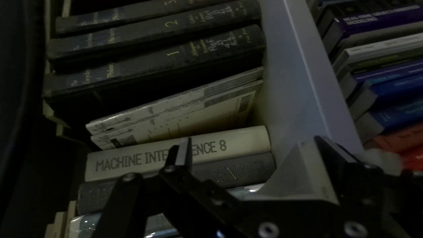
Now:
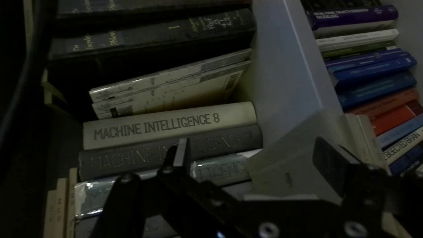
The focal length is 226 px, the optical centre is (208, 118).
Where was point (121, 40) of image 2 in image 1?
[117, 72]
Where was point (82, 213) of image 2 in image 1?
out of view
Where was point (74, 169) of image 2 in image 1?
[73, 202]
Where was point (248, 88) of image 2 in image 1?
[262, 110]
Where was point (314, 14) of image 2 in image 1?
[344, 19]
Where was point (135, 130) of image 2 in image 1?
[136, 161]
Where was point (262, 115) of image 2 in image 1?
[276, 142]
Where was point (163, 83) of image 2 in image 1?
[162, 111]
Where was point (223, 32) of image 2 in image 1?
[226, 53]
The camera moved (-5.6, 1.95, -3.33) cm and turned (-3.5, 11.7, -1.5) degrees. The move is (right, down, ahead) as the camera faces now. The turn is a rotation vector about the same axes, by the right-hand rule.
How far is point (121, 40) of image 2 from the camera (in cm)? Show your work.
Match in image 1: (117, 72)
Lens distortion: small
Corrected for the turn = (117, 72) rotated by (3.5, -11.7, 1.5) degrees = (57, 48)
Parallax in x = 57 − 121 = -64 px
Pixels from centre = 57 − 208 = -151 px
Depth = (focal length × move right − pixels from centre × move ahead) / parallax = (226 × (-5.6) − (-151) × (-3.33)) / (-64) = (-1265.6 − 502.83) / (-64) = -1768.43 / (-64) = 27.6 cm
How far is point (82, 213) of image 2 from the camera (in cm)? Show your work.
Match in image 1: out of view, so can't triangulate
Depth by eye ≈ 26.0 cm
